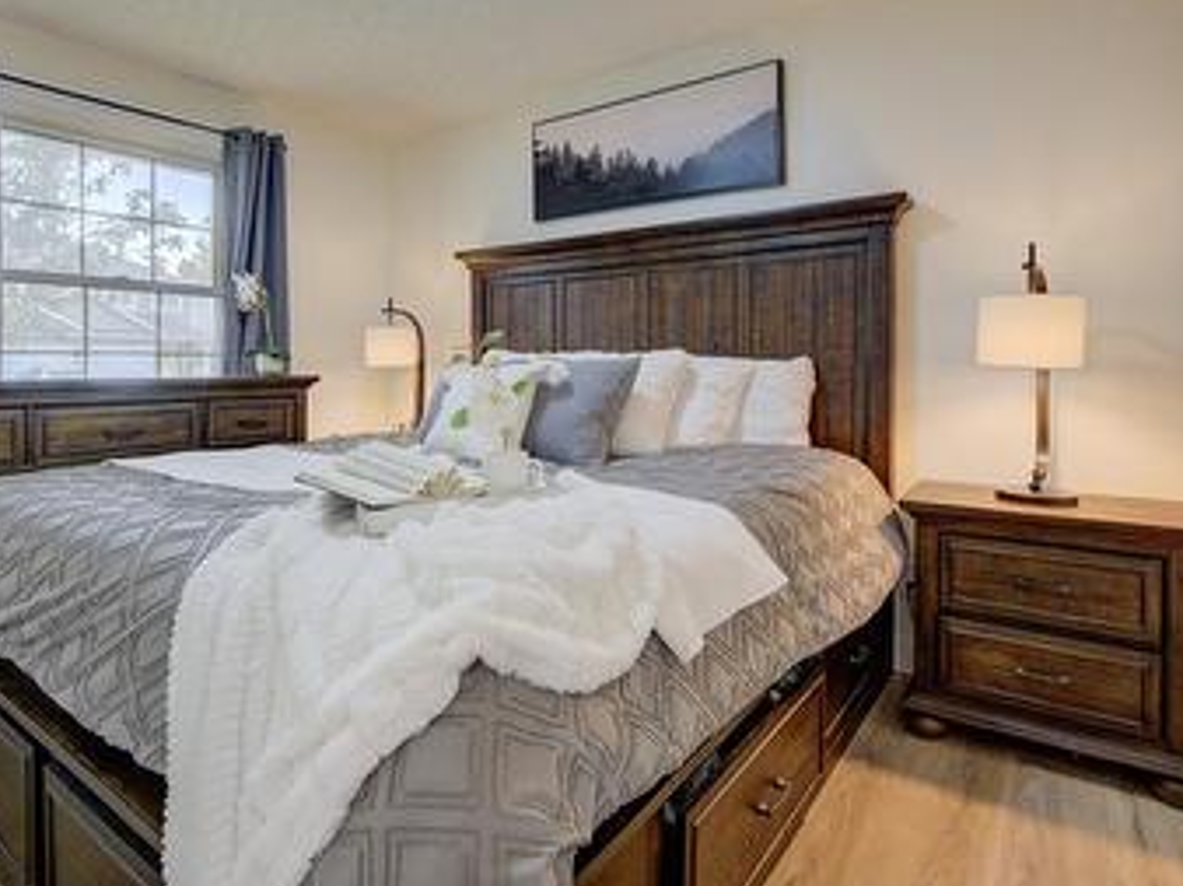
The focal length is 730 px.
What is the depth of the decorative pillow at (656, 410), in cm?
263.1
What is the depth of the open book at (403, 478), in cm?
145.8
